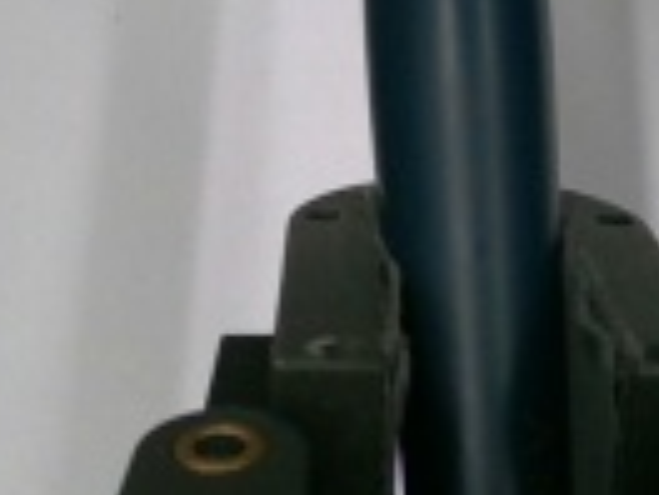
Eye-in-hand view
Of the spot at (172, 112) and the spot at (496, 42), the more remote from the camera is the spot at (172, 112).
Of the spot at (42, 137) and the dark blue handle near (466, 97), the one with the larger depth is the spot at (42, 137).
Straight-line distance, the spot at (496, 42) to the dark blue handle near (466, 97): 0.5 centimeters.
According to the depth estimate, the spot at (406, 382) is 8.7 centimeters from the camera.
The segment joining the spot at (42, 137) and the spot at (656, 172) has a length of 11.7 centimeters.
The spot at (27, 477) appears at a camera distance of 18.6 centimeters.
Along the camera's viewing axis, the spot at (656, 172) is 20.5 centimeters out.
